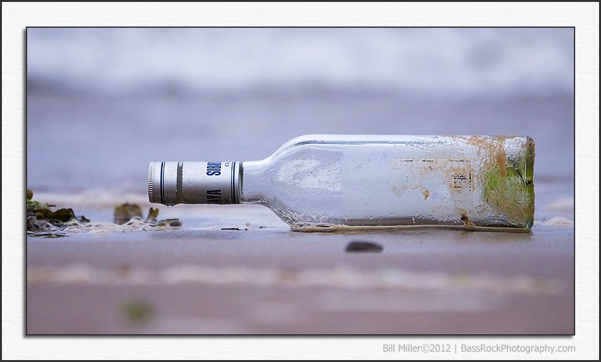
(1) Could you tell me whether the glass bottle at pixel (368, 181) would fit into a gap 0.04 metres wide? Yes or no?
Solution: no
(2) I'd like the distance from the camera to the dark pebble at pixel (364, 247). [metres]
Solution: 0.414
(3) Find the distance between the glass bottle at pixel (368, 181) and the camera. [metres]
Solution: 0.452
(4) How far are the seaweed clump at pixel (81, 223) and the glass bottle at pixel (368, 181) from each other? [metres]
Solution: 0.243
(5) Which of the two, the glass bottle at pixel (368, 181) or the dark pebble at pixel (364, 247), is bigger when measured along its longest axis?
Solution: glass bottle
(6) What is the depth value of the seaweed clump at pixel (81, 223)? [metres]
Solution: 0.504
